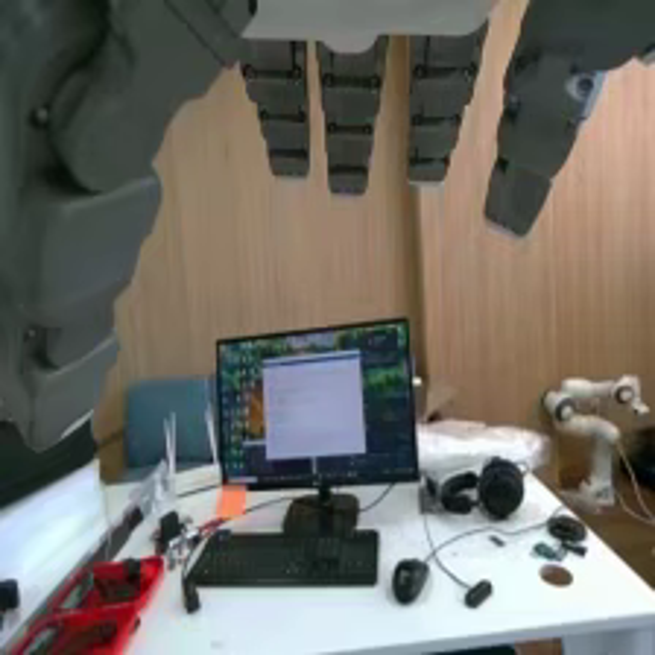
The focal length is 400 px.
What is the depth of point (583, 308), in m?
2.743
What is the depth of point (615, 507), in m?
2.547
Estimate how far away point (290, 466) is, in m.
1.098
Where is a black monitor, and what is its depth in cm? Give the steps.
Pixel: (326, 407)
Edges: (219, 435), (415, 422)
Size in the image = sqrt((415 - 219)**2 + (435 - 422)**2) = 196 px
Real size ~ 54.4 cm
Depth = focal length * real size / size in the image = 400 * 54.4 / 196 = 111.0 cm
